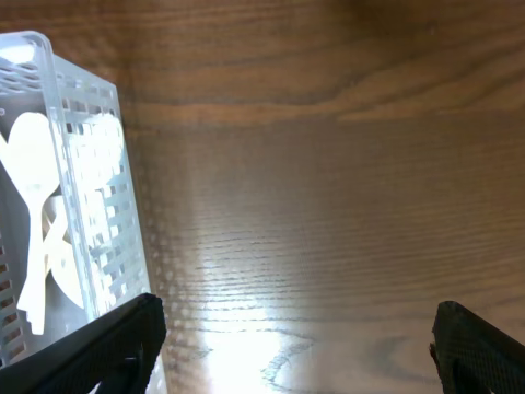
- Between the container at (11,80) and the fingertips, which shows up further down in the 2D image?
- The fingertips
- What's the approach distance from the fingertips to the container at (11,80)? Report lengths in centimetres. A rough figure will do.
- Approx. 16 centimetres
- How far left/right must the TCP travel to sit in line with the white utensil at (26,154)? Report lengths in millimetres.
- Left by 196 millimetres
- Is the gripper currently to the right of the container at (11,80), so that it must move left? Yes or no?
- Yes
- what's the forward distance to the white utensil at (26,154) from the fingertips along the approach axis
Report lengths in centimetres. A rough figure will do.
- Approx. 17 centimetres
